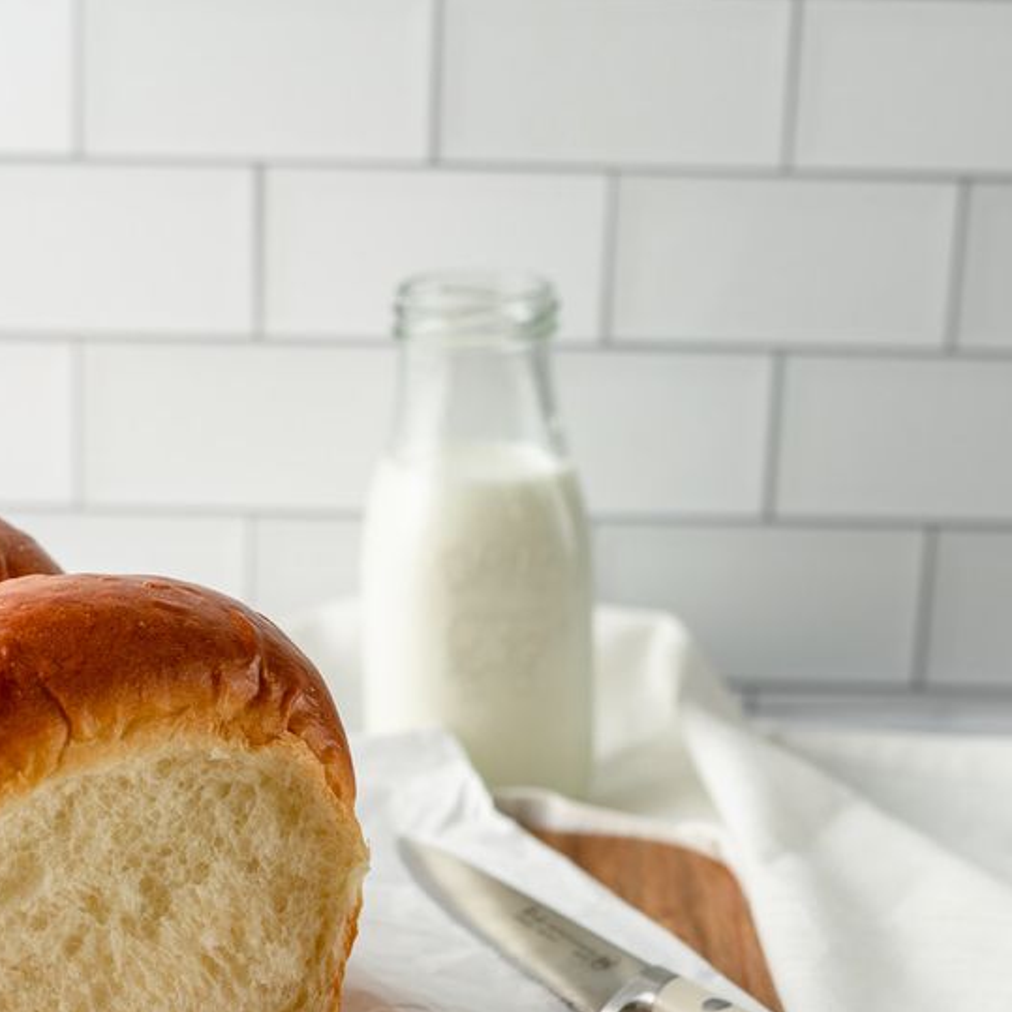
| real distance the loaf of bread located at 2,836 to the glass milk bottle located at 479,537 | 29.0 centimeters |
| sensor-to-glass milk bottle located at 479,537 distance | 98.9 centimeters |
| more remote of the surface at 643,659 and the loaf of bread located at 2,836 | The surface at 643,659 |
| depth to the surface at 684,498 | 112.7 centimeters |
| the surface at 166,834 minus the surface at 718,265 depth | -32.2 centimeters |
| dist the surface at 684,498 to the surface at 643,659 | 7.0 centimeters |
